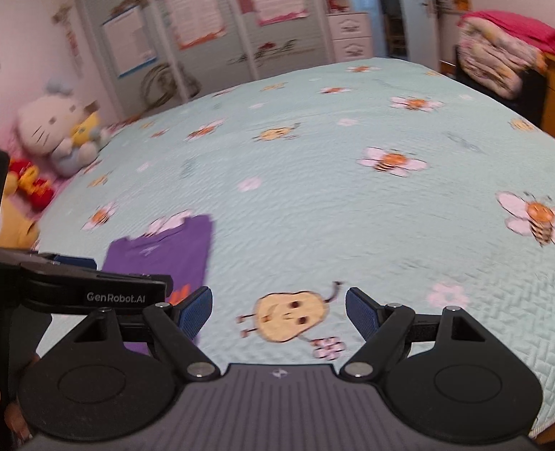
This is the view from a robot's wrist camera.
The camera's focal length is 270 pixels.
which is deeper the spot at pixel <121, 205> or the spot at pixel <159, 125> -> the spot at pixel <159, 125>
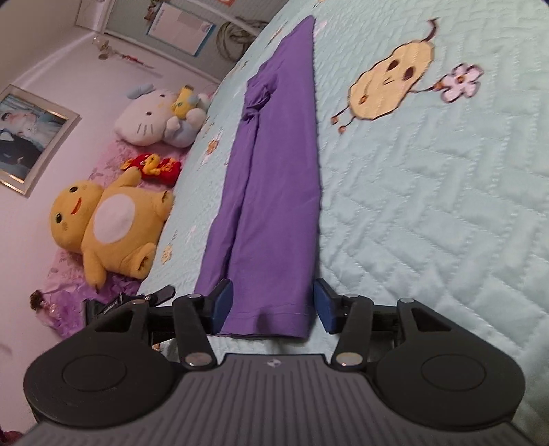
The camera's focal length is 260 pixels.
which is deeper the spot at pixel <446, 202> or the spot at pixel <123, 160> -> the spot at pixel <123, 160>
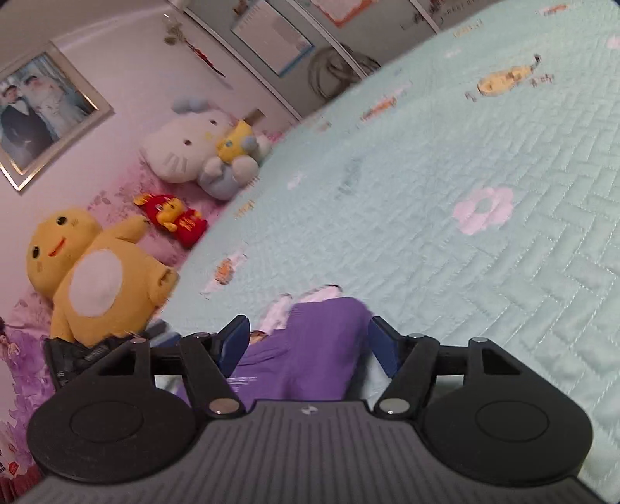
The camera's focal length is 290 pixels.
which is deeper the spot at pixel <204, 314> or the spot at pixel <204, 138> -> the spot at pixel <204, 138>
